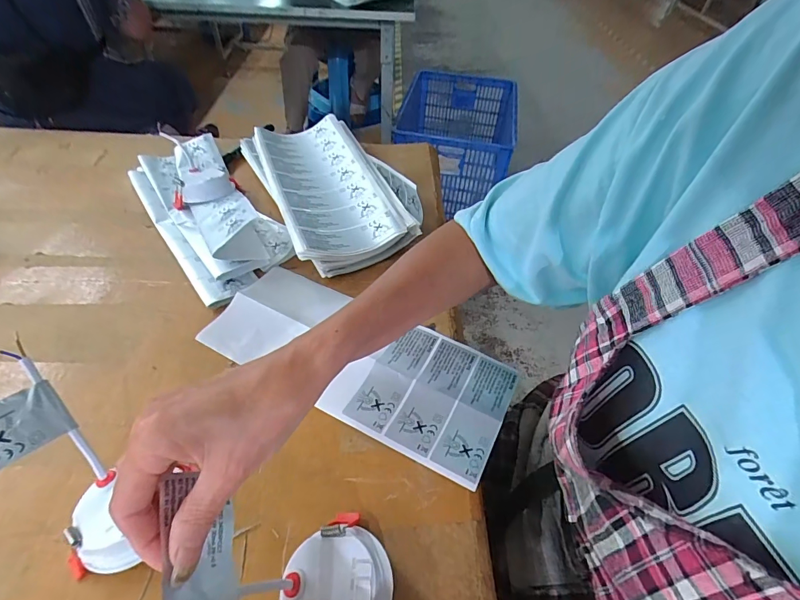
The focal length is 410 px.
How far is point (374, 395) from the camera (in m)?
0.38
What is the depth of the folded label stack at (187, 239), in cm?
51.3
